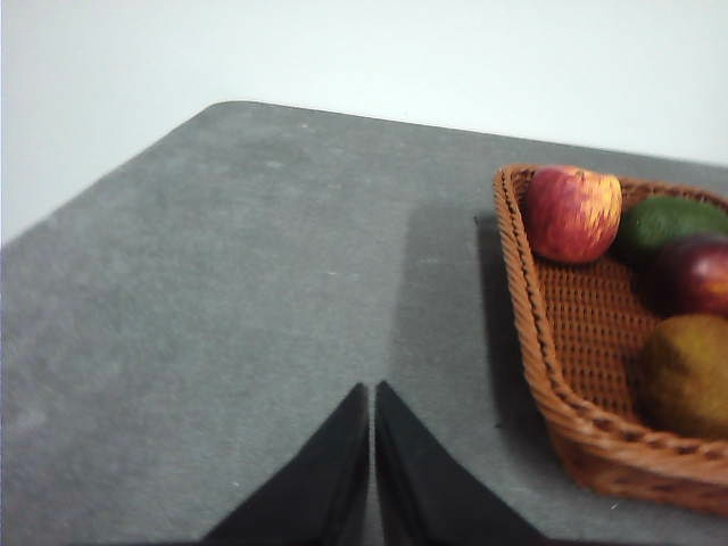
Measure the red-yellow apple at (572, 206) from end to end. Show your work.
Physical size ~ 6.7 cm
Opposite edges: (563, 260), (579, 169)
Size in pixels = sqrt((579 - 563)**2 + (260 - 169)**2) = 92 px
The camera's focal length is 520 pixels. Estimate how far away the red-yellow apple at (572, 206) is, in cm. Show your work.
Depth = focal length * physical size / size in pixels = 520 * 6.7 / 92 = 37.9 cm
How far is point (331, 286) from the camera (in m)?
0.36
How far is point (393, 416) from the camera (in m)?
0.10
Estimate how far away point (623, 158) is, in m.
0.67
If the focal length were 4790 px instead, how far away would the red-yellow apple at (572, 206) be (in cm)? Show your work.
Depth = focal length * physical size / size in pixels = 4790 * 6.7 / 92 = 348.8 cm
